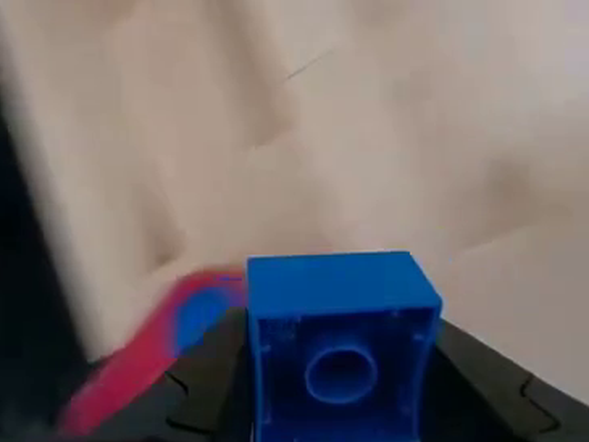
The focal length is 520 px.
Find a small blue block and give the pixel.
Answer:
(338, 350)

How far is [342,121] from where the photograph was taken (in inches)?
8.66

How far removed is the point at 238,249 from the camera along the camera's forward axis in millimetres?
254

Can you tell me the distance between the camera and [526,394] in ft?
0.224

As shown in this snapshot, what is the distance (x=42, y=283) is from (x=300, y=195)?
203 mm

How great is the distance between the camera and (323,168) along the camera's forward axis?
8.91 inches

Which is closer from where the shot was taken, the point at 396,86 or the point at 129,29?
the point at 396,86

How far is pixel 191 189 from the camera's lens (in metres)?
0.265

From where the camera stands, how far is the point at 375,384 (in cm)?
8.9

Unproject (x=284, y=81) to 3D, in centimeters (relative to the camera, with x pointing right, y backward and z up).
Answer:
(-0.4, -23.2, 6.1)

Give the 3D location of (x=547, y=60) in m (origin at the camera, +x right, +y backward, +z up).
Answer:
(0.086, -0.180, 0.054)

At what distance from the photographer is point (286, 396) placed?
8.9cm

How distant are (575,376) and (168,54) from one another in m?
0.228

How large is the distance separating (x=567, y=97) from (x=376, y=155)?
7.0 cm

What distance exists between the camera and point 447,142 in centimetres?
20.0

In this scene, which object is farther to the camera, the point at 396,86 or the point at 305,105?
the point at 305,105

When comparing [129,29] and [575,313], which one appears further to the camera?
[129,29]

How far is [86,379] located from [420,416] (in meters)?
0.284
